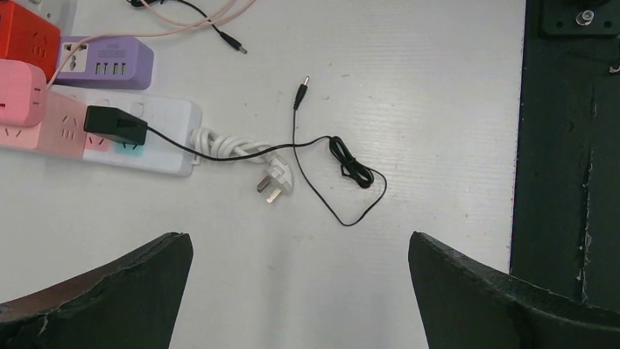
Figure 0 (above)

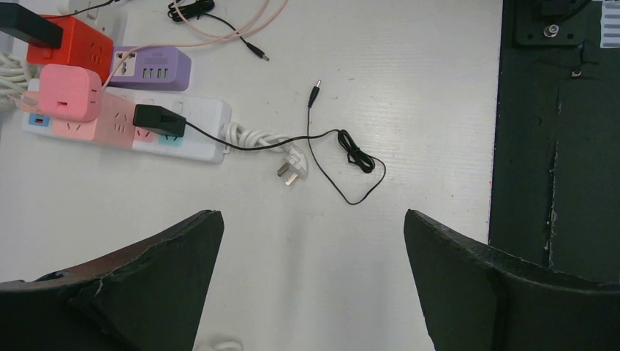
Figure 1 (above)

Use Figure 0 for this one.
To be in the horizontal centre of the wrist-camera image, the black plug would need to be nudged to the right.
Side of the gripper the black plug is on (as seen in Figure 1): left
